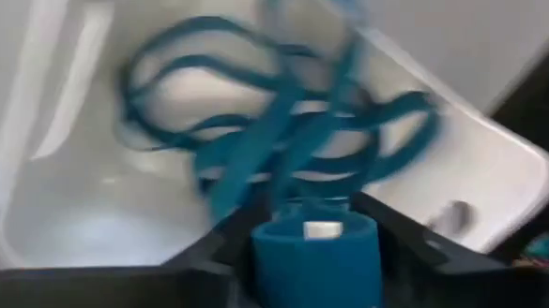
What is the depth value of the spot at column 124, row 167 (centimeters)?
18
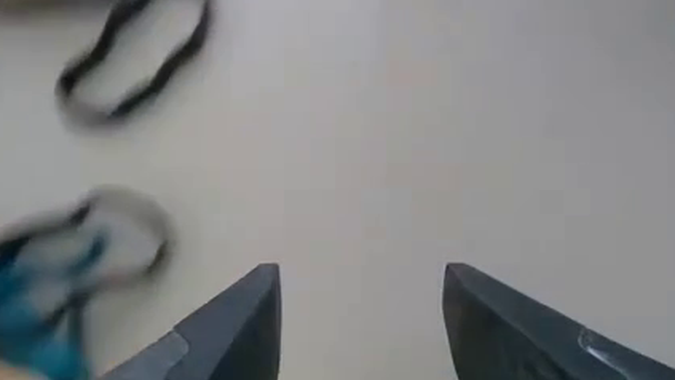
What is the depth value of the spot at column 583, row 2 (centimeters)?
40
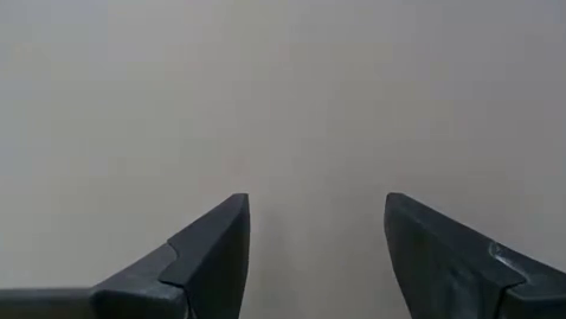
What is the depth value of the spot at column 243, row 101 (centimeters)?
15
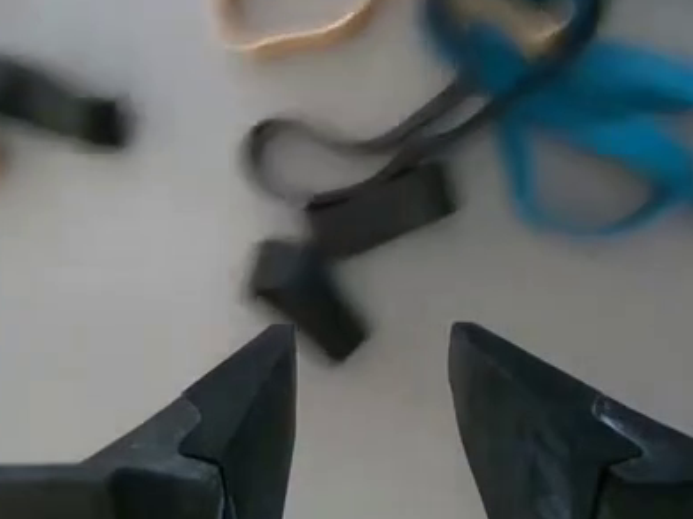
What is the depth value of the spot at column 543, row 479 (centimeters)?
7
